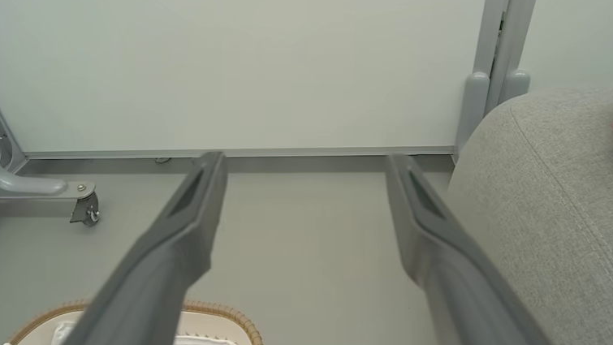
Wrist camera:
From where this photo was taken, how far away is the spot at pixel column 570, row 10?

About 65.3 cm.

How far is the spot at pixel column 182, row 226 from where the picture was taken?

8.3 cm, roughly.

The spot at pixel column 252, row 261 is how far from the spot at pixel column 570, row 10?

The distance is about 69.1 cm.

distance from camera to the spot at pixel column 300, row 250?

About 74.4 cm.

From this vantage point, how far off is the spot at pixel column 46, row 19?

About 72.3 cm from the camera.

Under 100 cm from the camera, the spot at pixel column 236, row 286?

Yes.

